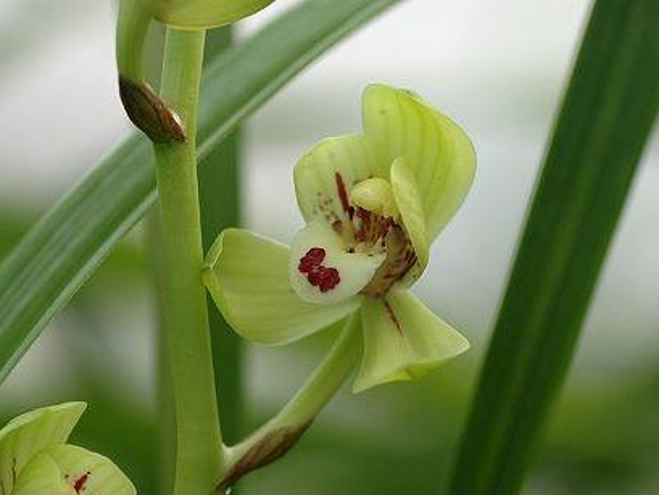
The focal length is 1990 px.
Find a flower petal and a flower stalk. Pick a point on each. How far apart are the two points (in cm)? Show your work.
Flower petal: at (263, 291), depth ≈ 25.3 cm
Flower stalk: at (297, 408), depth ≈ 25.2 cm
Gap in the image plane ≈ 1.6 cm
Depth gap = 25.3 − 25.2 = 0.1 cm
Distance = √(gap in the image plane² + depth gap²) = √(1.6² + 0.1²) = 1.6 cm
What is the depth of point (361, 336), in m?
0.254
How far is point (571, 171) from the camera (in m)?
0.265
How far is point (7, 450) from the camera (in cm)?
24.3
